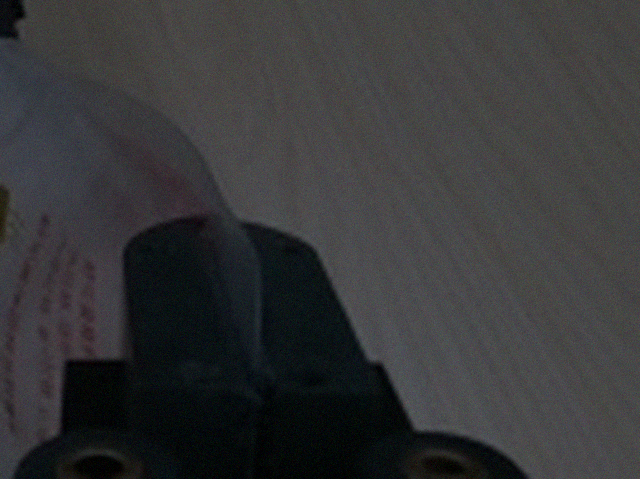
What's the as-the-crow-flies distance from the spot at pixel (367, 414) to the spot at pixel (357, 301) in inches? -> Roughly 12 in.
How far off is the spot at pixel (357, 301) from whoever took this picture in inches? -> Roughly 15 in.
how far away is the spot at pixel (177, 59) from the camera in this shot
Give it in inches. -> Roughly 17 in.
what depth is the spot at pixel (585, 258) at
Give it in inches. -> Roughly 17 in.
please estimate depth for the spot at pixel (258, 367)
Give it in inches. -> Roughly 3 in.
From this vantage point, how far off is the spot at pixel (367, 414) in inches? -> Roughly 3 in.
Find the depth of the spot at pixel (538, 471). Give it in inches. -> Roughly 14 in.
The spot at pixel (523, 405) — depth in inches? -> Roughly 15 in.
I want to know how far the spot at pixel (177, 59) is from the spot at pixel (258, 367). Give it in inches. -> Roughly 15 in.
